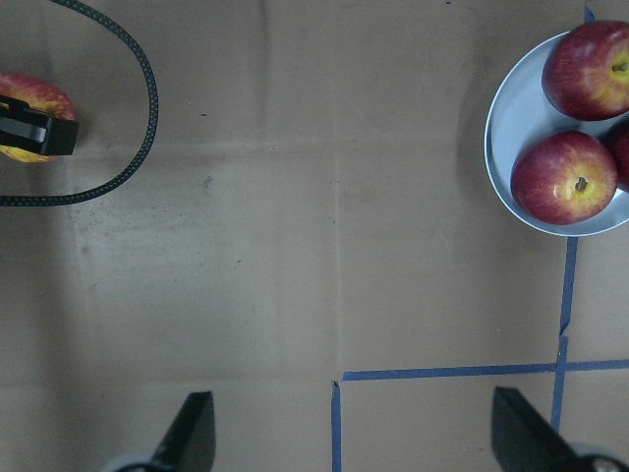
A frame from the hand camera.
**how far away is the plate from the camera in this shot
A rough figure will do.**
About 17in.

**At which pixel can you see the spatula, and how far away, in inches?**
I don't see the spatula anywhere in the frame.

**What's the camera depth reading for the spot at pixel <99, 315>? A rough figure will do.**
About 18in.

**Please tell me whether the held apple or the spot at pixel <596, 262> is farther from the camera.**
The spot at pixel <596, 262>.

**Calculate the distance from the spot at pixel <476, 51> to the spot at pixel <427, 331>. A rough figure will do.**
About 11in.

